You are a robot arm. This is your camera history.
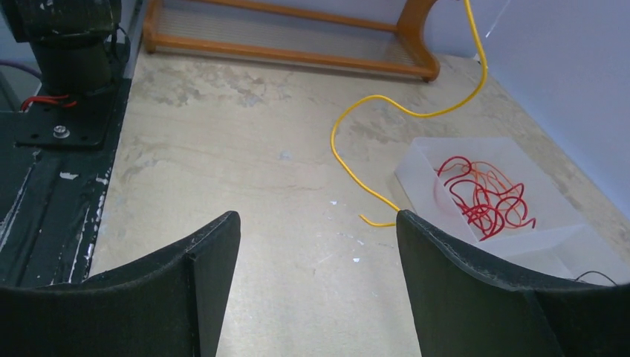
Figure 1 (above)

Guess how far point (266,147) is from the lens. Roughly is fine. approximately 16 in
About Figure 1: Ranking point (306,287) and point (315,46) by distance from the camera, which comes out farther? point (315,46)
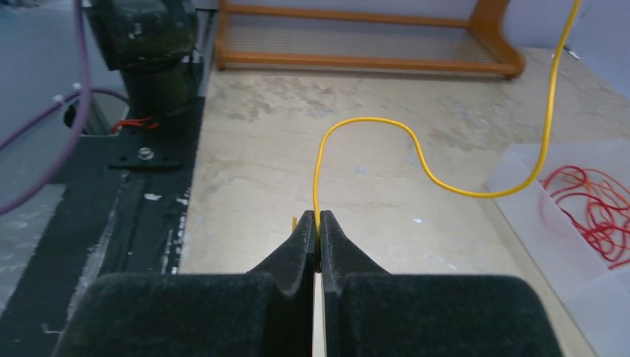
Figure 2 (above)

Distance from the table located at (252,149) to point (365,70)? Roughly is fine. approximately 10 in
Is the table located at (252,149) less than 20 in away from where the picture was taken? yes
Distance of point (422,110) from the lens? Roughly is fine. approximately 18 in
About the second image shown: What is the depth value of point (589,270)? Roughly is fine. approximately 10 in
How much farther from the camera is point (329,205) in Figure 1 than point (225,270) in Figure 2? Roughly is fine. 4 in
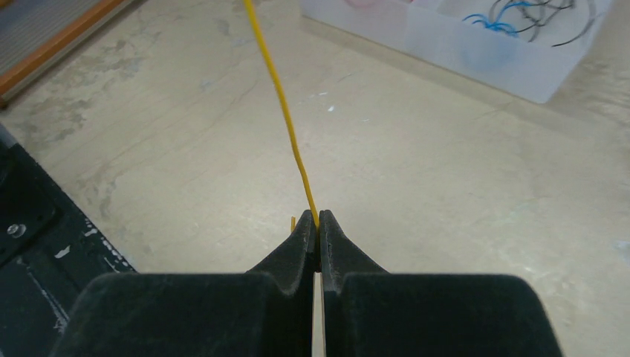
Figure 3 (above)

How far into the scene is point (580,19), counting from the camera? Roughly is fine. approximately 12 in
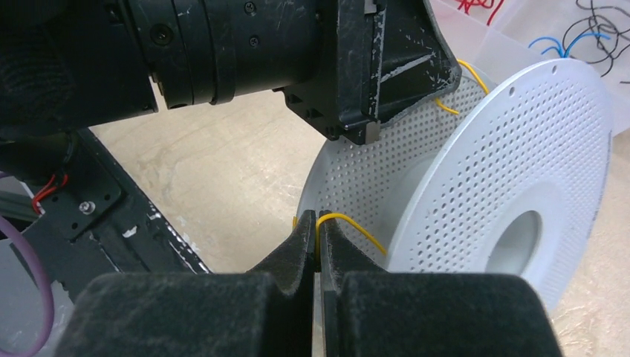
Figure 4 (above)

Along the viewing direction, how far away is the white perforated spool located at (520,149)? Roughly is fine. approximately 5 in
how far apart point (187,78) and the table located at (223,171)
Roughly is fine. approximately 9 in
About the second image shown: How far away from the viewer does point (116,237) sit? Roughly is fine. approximately 11 in
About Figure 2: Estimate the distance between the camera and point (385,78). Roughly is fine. approximately 20 in
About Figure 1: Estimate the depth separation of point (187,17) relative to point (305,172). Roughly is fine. approximately 6 in
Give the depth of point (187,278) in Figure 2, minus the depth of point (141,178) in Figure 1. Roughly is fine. -11 in
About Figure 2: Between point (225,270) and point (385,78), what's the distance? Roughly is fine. approximately 15 in
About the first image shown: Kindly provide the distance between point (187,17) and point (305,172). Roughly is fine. approximately 15 in
